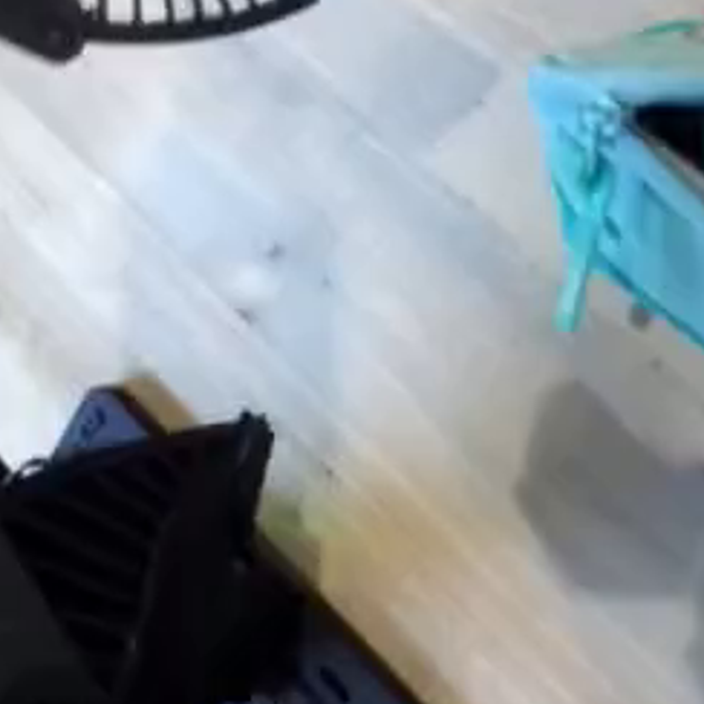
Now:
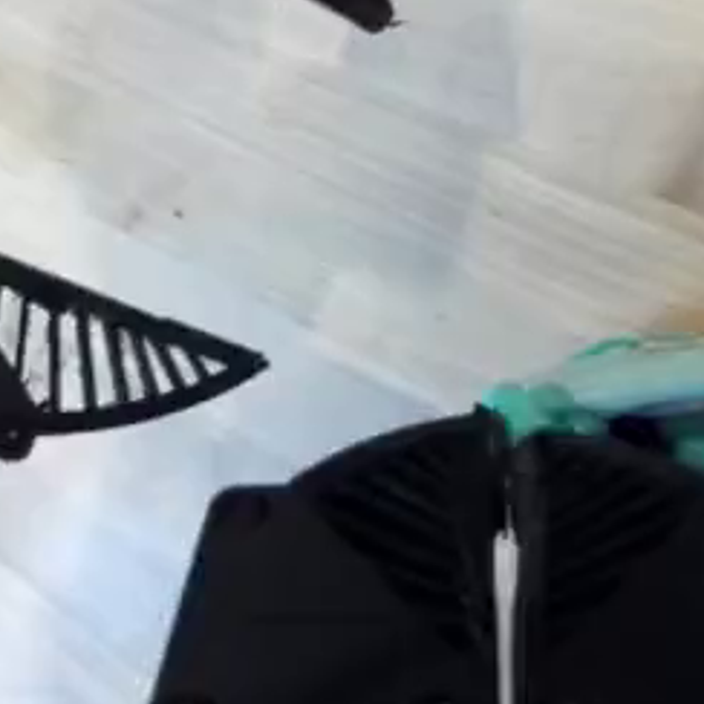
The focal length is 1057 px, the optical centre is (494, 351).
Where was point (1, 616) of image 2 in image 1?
[81, 208]
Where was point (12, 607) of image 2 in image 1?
[91, 202]
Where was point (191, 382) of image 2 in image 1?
[239, 8]
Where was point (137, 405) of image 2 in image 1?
[183, 24]
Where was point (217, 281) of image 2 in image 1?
out of view
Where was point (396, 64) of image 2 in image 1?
out of view
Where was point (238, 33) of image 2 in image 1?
out of view
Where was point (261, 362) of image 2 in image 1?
out of view
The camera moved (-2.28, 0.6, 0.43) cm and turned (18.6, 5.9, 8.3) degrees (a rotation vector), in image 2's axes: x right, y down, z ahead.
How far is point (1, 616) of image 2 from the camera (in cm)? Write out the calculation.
Match in image 1: (81, 208)
Lens distortion: small
Corrected for the turn = (81, 208) rotated by (-18.6, -5.9, -8.3) degrees = (-52, 630)
Parallax in x = -52 - 1 = -53 px
Pixels from centre = -52 - 494 = -546 px
Depth = (focal length · move right - pixels from centre · move ahead) / parallax = (1057 · (-2.28) - (-546) · 0.43) / (-53) = (-2409.96 - (-234.78)) / (-53) = -2175.18 / (-53) = 41.0 cm
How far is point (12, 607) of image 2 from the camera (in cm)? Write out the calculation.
Match in image 1: (91, 202)
Lens distortion: small
Corrected for the turn = (91, 202) rotated by (-18.6, -5.9, -8.3) degrees = (-41, 621)
Parallax in x = -41 - 12 = -53 px
Pixels from centre = -41 - 494 = -535 px
Depth = (focal length · move right - pixels from centre · move ahead) / parallax = (1057 · (-2.28) - (-535) · 0.43) / (-53) = (-2409.96 - (-230.05)) / (-53) = -2179.91 / (-53) = 41.1 cm
